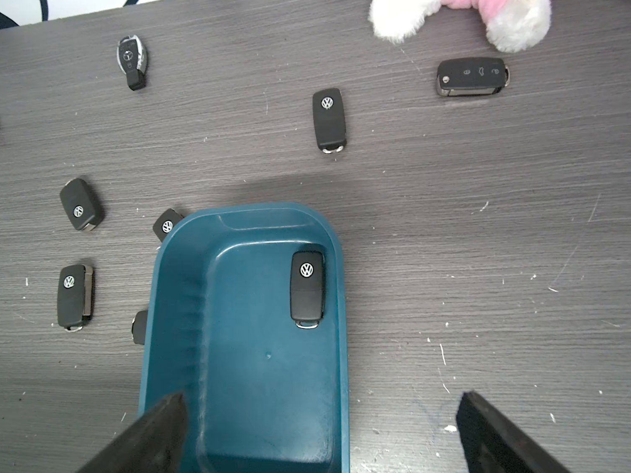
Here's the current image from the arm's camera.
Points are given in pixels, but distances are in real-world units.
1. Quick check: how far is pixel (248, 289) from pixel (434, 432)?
Just about 21.2 centimetres.
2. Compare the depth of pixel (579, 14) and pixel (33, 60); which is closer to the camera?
It looks like pixel (579, 14) is nearer.
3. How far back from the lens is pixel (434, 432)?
It's about 23.7 centimetres away.
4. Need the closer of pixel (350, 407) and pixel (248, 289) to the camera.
That would be pixel (350, 407).
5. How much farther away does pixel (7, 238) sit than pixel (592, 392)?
That's about 18.2 centimetres.
